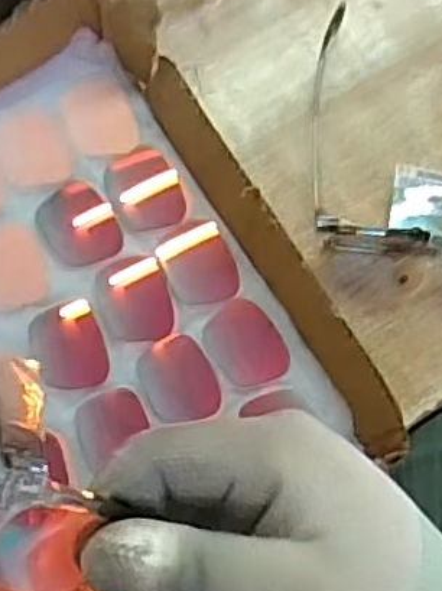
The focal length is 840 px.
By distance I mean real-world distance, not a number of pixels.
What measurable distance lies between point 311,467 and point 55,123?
325mm

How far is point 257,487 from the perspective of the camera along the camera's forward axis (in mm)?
233

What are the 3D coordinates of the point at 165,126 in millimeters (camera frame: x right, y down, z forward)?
(-32, -98, 506)

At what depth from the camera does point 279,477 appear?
0.233 m

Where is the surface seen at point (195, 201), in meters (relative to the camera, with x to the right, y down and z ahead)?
(-0.014, -0.053, 0.498)

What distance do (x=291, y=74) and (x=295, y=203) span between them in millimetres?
83

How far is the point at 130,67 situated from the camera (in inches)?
19.87

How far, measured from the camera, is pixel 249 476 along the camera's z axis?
9.18 inches

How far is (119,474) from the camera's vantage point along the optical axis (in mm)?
236

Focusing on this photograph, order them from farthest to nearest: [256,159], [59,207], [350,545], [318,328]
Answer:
[59,207]
[256,159]
[318,328]
[350,545]

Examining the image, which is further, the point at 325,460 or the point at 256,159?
the point at 256,159

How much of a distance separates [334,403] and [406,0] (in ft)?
0.870

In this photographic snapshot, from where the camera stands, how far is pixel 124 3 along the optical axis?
469 millimetres

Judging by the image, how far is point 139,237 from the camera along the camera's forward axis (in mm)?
490

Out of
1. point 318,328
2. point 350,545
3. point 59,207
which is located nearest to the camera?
point 350,545

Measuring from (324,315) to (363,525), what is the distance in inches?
9.07

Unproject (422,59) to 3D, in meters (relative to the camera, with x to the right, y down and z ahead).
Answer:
(0.127, -0.147, 0.542)

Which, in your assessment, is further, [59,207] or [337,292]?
[59,207]

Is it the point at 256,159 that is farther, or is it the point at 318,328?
the point at 256,159

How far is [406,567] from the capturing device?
0.223m

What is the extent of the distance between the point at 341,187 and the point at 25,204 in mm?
187

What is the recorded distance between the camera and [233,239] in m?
0.488

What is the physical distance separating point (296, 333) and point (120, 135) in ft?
0.512
